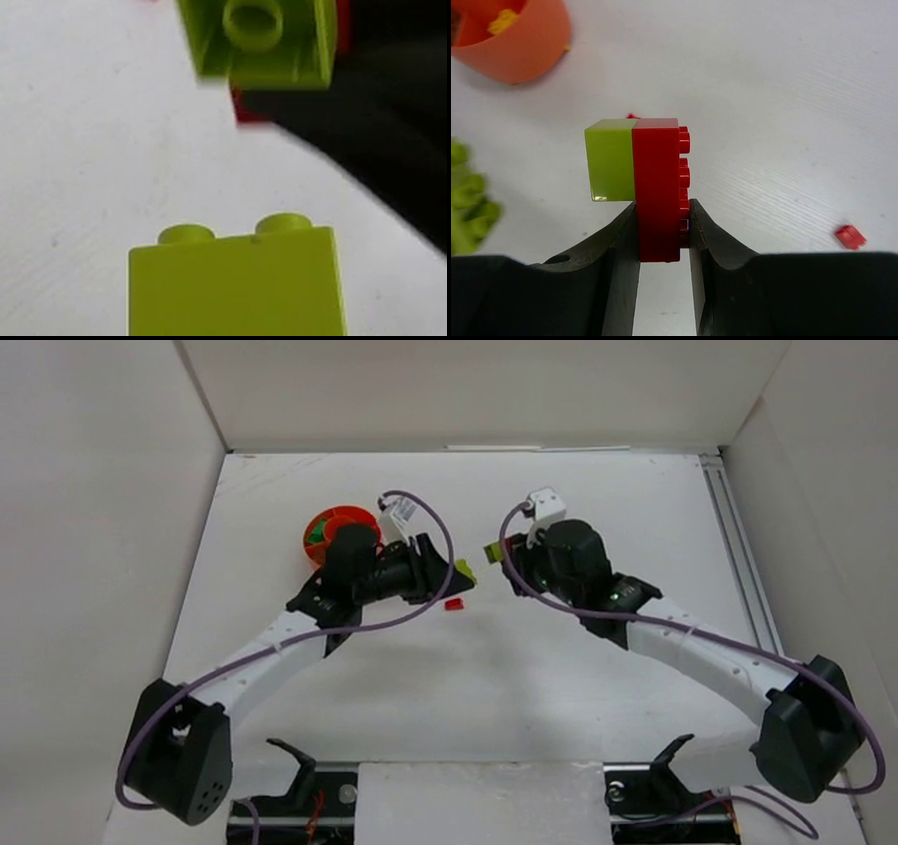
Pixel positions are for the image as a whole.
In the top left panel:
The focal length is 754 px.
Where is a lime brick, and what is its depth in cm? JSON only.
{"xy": [236, 296], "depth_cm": 12.6}
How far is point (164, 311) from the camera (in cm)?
12.6
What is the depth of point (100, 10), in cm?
37.8
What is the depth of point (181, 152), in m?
0.41
